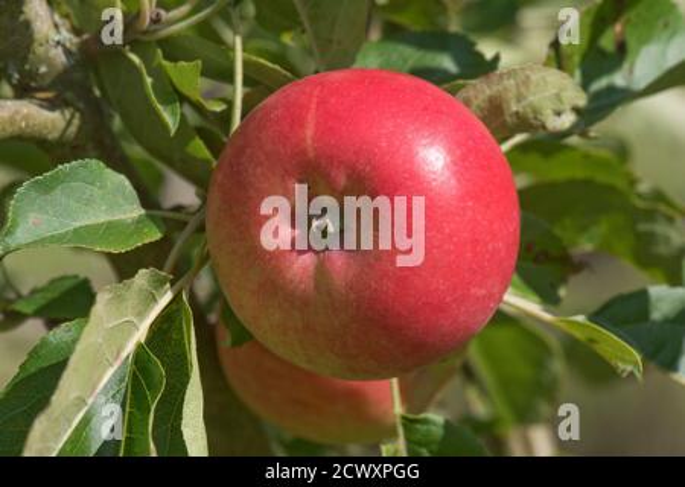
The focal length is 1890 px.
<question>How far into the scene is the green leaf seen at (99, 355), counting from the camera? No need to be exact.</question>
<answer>45 cm.</answer>
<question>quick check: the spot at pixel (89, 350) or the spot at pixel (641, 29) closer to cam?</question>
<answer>The spot at pixel (89, 350).</answer>
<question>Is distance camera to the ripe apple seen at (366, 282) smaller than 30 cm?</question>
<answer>Nope.</answer>
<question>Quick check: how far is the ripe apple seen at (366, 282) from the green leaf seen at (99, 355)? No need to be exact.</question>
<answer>7 cm.</answer>
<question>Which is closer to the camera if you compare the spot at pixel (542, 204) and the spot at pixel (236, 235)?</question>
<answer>The spot at pixel (236, 235).</answer>
